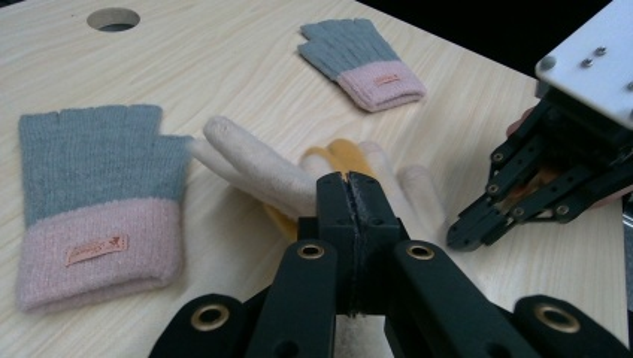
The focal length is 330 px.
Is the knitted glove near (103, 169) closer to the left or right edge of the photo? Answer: left
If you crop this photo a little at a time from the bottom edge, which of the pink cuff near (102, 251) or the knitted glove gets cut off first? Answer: the pink cuff
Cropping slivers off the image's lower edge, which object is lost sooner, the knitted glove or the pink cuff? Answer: the pink cuff
